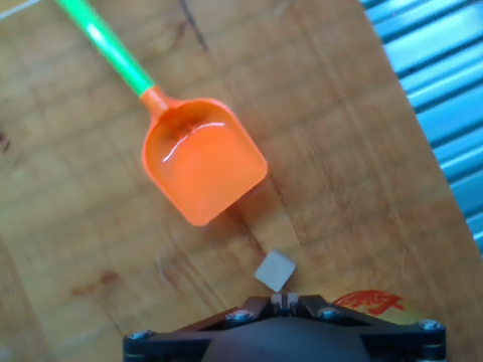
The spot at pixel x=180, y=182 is 2 centimeters above the work surface.
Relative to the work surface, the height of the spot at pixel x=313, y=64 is 0 centimeters.
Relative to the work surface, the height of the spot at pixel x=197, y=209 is 3 centimeters.
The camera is 47 centimeters above the work surface.
